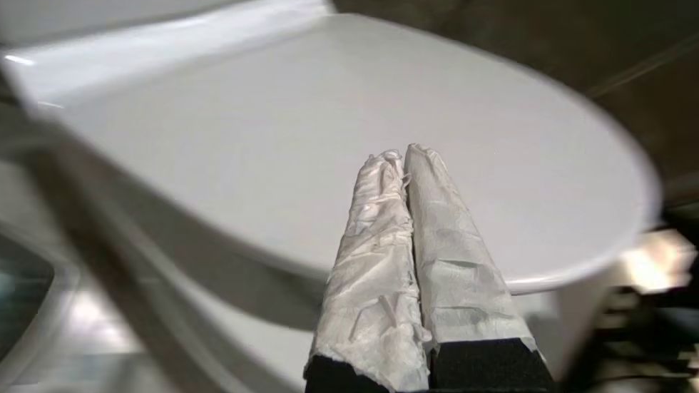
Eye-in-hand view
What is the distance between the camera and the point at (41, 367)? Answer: 762mm
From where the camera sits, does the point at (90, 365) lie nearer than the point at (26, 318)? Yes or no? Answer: no
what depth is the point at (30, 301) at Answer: 569mm
